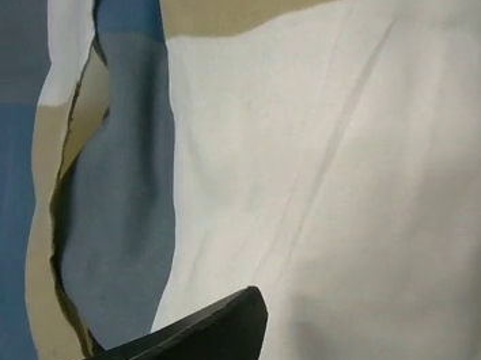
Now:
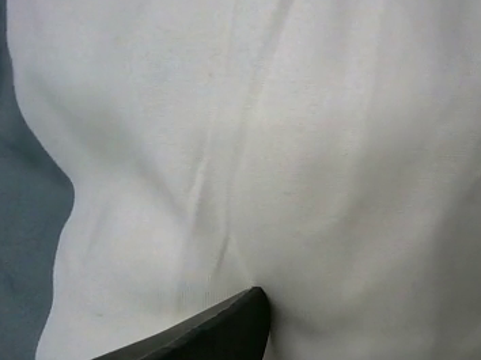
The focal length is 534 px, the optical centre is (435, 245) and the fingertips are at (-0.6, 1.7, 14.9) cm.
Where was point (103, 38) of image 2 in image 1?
[235, 99]
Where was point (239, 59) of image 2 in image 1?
[327, 115]
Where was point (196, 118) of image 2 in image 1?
[289, 162]
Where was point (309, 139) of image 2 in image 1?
[375, 177]
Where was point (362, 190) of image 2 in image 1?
[415, 218]
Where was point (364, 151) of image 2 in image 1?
[419, 187]
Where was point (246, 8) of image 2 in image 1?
[335, 77]
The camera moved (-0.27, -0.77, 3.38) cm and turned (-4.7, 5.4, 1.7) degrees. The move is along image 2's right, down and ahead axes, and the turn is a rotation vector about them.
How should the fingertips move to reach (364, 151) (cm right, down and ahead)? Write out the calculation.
In image 1: (419, 187)
Lens distortion: small
With the camera's turn undone = (419, 187) rotated by (4.7, -5.4, -1.7) degrees = (365, 143)
Disparity in y = 143 - 151 = -8 px, too small to triangulate
Depth ~ 13.8 cm
Right of the camera = (x - centre x) * depth / focal length = (364 - 435) * 13.8 / 534 = -1.8 cm
Down from the camera = (y - centre y) * depth / focal length = (151 - 245) * 13.8 / 534 = -2.4 cm
Offset = (right, down, depth) - fingertips = (-1.8, -2.4, 13.8) - (-0.6, 1.7, 14.9) = (-1.2, -4.1, -1.1) cm
Between the fingers? no
